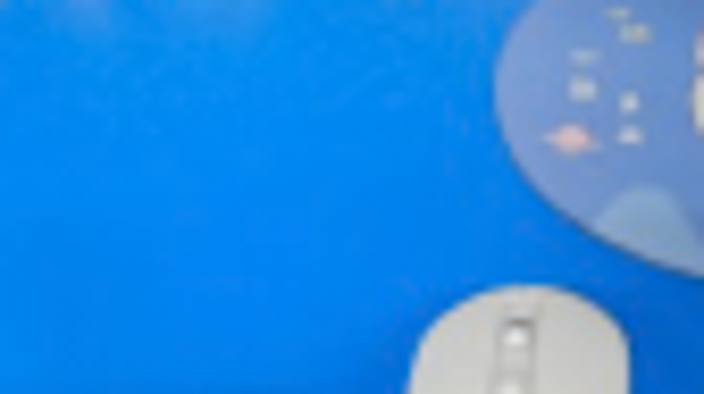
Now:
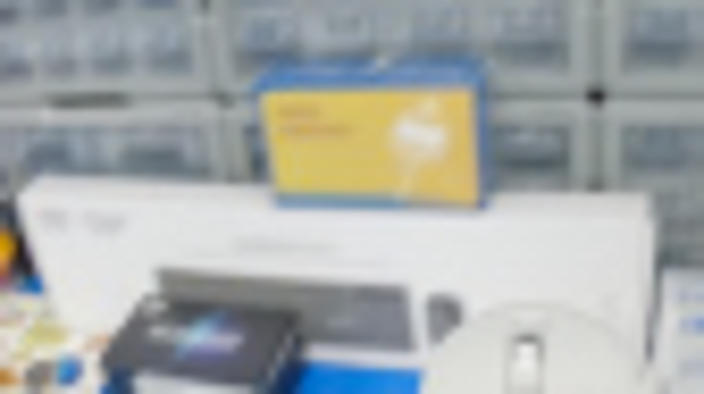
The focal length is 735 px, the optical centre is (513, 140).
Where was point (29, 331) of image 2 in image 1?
out of view
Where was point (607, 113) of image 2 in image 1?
out of view
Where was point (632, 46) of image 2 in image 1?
out of view
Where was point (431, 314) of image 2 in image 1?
out of view
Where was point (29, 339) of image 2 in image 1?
out of view
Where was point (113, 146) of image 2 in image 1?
out of view
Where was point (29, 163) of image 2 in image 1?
out of view
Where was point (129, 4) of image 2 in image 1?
out of view
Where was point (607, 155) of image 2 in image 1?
out of view
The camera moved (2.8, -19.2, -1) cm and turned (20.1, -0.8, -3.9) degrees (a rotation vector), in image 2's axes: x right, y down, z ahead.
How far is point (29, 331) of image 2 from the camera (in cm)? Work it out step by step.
In image 1: out of view, so can't triangulate
Depth by eye ≈ 57.3 cm
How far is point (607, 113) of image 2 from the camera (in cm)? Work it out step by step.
In image 1: out of view, so can't triangulate
Depth by eye ≈ 52.0 cm
